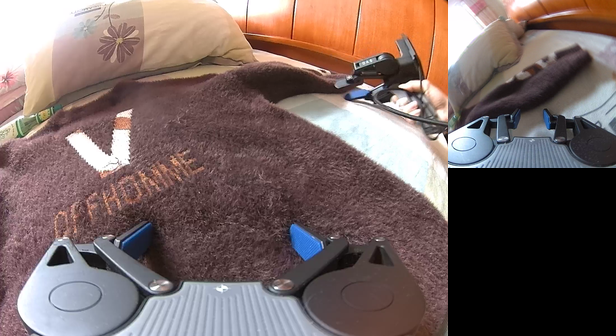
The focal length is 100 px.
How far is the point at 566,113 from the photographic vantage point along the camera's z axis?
130mm

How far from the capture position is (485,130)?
63 millimetres

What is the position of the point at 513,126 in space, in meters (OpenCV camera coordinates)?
(-0.020, 0.044, 0.092)

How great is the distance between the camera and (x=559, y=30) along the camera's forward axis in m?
0.37

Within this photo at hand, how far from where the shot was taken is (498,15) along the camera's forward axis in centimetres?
167.4

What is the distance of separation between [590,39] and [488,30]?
19.76 inches

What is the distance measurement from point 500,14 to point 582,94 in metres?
2.37

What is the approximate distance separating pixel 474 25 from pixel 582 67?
7.376 feet

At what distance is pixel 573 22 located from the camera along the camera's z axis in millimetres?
257

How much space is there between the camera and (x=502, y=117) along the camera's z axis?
0.09m

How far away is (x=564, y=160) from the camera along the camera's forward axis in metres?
0.04

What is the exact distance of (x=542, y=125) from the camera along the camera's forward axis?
0.14 meters

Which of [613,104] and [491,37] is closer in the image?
[613,104]

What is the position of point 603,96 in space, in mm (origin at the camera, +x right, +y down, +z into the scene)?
(99, 17, 105)

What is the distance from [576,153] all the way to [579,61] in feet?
0.52

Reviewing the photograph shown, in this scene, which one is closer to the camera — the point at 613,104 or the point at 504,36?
the point at 613,104

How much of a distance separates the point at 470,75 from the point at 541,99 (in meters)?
0.44

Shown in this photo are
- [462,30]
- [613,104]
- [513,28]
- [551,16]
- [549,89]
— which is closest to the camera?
[613,104]

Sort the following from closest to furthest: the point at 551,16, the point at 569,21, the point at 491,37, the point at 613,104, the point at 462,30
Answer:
the point at 613,104, the point at 569,21, the point at 551,16, the point at 491,37, the point at 462,30

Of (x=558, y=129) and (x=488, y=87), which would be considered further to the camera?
(x=488, y=87)

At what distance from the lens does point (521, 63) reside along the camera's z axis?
0.37 m

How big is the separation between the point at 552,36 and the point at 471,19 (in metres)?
2.10

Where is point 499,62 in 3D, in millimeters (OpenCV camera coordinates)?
(-148, -100, 413)
